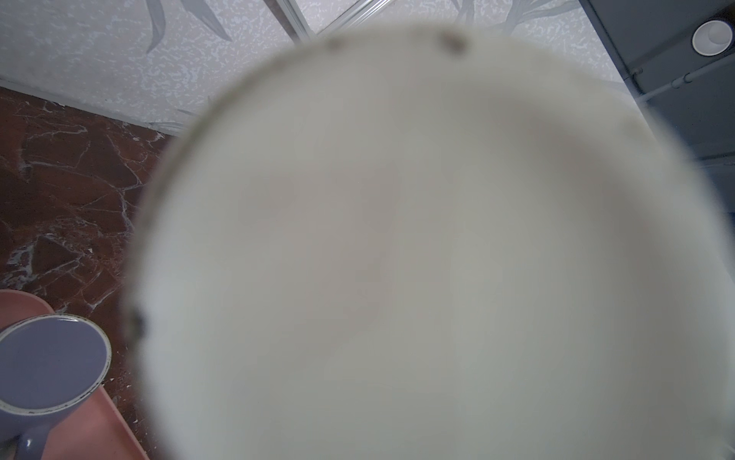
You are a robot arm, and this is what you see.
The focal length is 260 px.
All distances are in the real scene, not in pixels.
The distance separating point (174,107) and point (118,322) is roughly 18.4 inches.
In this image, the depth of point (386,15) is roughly 25.5 inches.
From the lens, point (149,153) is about 20.4 inches away.
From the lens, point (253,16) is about 20.0 inches away.
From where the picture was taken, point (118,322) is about 13.0 inches away.
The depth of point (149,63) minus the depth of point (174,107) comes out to -4.4 inches.
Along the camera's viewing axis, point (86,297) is 12.4 inches out.
